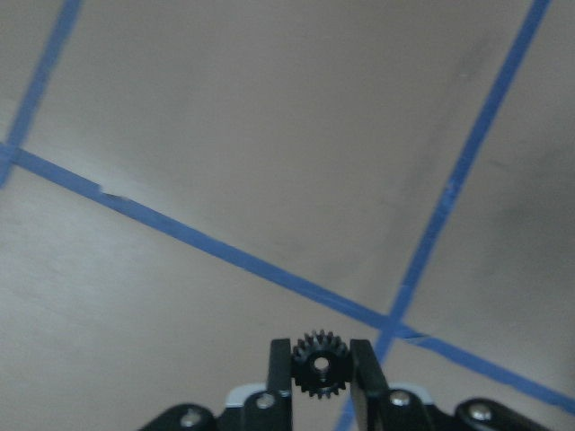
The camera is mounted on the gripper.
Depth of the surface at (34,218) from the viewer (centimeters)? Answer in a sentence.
The camera's distance to the surface at (34,218) comes out to 24.4 centimetres.
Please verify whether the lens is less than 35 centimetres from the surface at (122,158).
yes
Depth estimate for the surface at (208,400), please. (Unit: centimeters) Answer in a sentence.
Along the camera's viewing axis, the surface at (208,400) is 25.8 centimetres out.
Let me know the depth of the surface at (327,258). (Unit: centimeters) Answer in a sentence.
The surface at (327,258) has a depth from the camera of 25.4 centimetres.
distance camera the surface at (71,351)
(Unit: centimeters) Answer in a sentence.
From the viewpoint of this photo, the surface at (71,351) is 25.1 centimetres away.
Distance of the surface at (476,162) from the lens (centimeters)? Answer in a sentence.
From the lens, the surface at (476,162) is about 25.4 centimetres away.
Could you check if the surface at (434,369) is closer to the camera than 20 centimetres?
no
